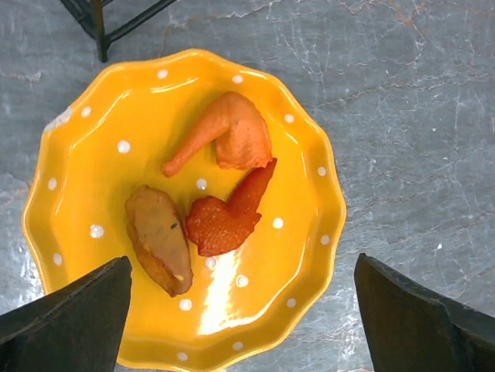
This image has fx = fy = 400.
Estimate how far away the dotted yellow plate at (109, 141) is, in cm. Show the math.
True size ≈ 19.0 cm
Opposite edges: (76, 100), (297, 321)
Size in pixels = √((297 − 76)² + (321 − 100)²) = 313 px
Distance = focal length × true size / size in pixels = 400 × 19.0 / 313 = 24.3 cm
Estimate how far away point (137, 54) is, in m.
0.246
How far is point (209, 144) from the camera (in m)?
0.253
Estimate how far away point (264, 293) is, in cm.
27.0
